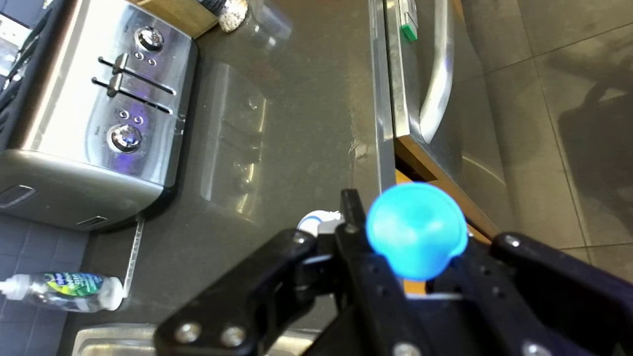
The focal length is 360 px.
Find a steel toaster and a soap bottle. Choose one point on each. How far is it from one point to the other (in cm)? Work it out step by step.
Steel toaster: pixel (113, 111), depth ≈ 47.0 cm
Soap bottle: pixel (66, 292), depth ≈ 47.9 cm
Gap in the image plane ≈ 24.6 cm
Depth gap = 47.9 - 47.0 = 0.9 cm
Distance = sqrt(gap in the image plane^2 + depth gap^2) = sqrt(24.6^2 + 0.9^2) = 24.6 cm
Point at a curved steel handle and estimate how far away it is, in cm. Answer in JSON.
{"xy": [438, 79], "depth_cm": 42.7}
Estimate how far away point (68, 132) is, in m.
0.430
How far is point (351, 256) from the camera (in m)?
0.104
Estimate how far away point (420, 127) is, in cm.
41.7
